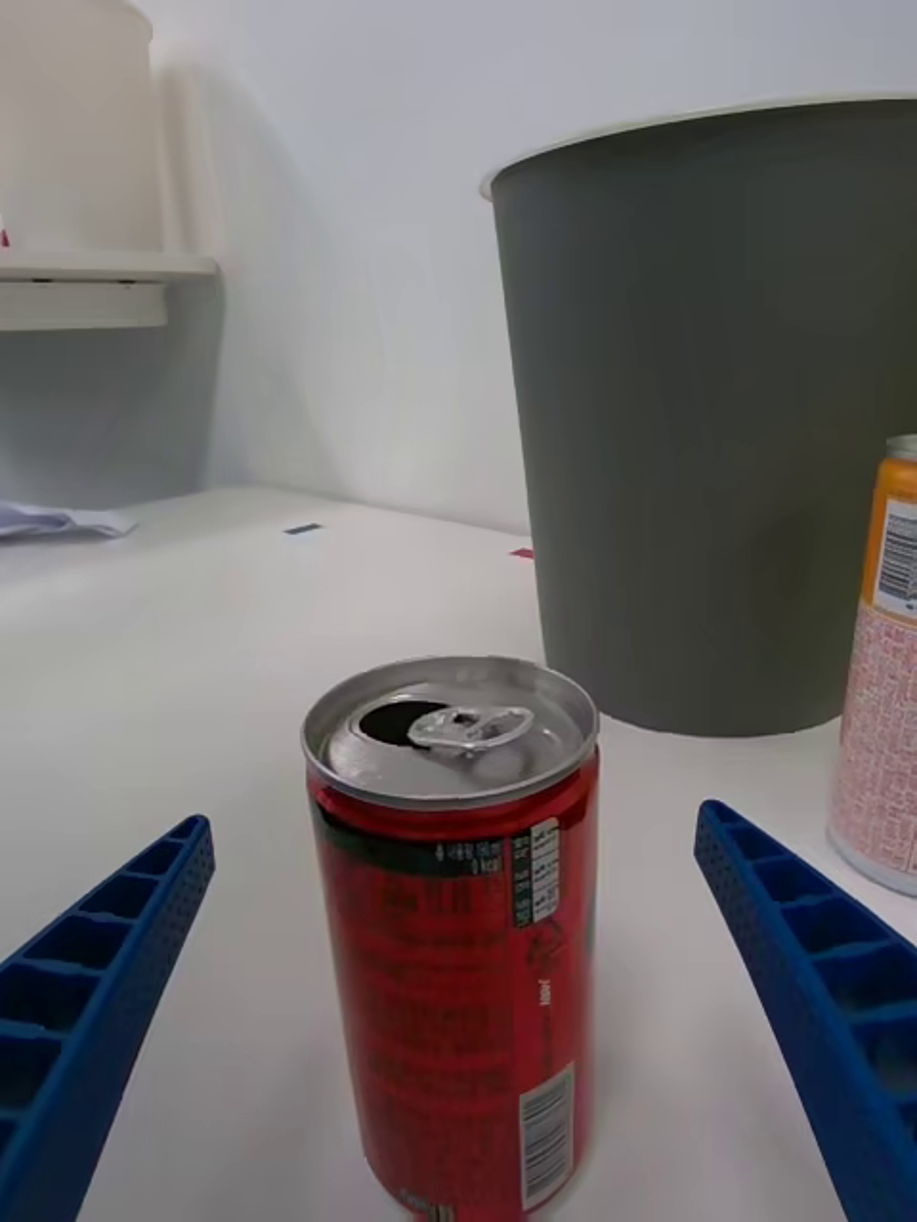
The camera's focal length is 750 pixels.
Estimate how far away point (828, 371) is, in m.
0.25
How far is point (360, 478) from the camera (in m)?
0.80
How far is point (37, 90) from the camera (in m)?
0.73
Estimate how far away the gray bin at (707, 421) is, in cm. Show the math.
Real span: about 22.8 cm
Edge pixels: (699, 116), (753, 736)
Span in the image = sqrt((753 - 699)^2 + (736 - 116)^2) = 622 px
Depth = focal length * real span / span in the image = 750 * 22.8 / 622 = 27.5 cm
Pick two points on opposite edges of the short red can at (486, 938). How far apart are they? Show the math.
Real span: about 4.6 cm
Edge pixels: (331, 938), (593, 938)
Span in the image = 593 - 331 = 262 px
